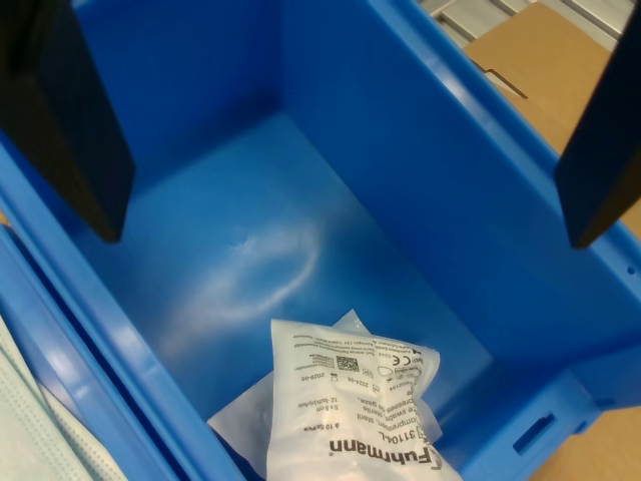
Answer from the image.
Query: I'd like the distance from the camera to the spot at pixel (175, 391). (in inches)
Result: 6.5 in
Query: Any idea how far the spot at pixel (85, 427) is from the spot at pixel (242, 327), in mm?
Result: 80 mm
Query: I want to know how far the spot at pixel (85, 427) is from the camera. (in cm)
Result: 26.4 cm
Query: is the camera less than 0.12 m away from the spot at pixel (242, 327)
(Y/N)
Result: N
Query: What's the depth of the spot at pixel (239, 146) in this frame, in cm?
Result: 33.9 cm
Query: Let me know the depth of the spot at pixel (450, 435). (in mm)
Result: 270 mm
